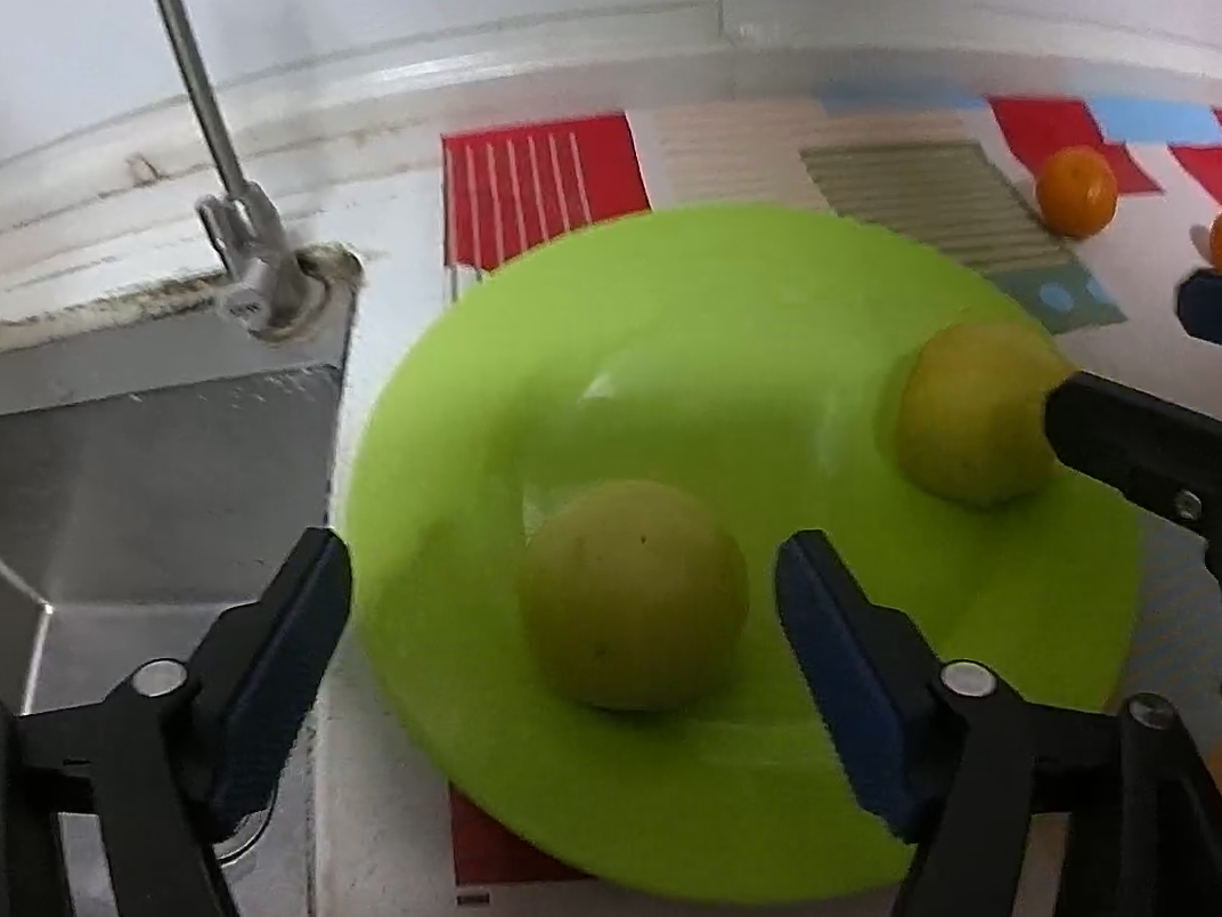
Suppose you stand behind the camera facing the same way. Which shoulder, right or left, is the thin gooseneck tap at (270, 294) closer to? Left
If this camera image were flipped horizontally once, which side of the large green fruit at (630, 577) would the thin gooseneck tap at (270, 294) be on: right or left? Right
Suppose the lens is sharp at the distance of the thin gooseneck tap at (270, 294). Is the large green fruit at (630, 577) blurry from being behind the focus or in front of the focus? In front of the focus
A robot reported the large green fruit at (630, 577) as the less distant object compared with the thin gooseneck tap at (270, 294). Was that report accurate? Yes
